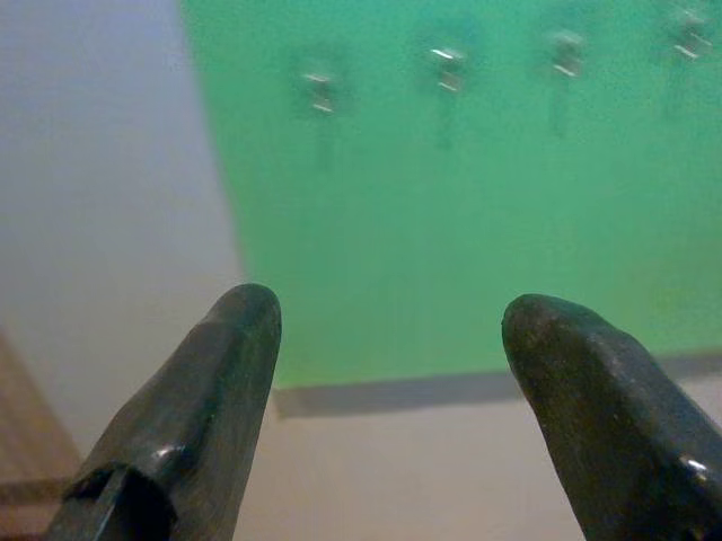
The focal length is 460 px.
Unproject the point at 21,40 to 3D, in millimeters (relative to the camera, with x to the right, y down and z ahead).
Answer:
(-271, -182, 363)

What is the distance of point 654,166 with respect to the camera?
40.8cm

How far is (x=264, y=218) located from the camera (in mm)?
432

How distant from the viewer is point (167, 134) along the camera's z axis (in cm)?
40.0

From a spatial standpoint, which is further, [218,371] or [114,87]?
[114,87]

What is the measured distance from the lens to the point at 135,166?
41.5 cm

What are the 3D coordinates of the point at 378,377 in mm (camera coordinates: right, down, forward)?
(15, 120, 513)

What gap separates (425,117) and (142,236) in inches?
11.47

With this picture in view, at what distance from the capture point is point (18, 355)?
525 mm

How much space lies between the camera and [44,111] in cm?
39.1

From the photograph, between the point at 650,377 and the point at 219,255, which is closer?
the point at 650,377

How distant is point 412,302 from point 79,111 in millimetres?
347

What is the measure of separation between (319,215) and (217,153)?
10.5cm

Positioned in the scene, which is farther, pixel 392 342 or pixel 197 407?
pixel 392 342

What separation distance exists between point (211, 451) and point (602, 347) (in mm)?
60

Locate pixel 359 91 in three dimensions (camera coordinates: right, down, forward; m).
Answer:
(-0.005, -0.147, 0.380)

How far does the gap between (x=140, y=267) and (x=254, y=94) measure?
215 millimetres

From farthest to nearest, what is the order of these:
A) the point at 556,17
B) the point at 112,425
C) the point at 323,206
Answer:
1. the point at 323,206
2. the point at 556,17
3. the point at 112,425

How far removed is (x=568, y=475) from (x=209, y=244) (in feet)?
1.38

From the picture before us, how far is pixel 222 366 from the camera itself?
0.225 feet

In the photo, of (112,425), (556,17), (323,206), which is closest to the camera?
(112,425)

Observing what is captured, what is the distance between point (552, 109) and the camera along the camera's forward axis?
1.263ft

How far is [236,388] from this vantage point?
70 millimetres
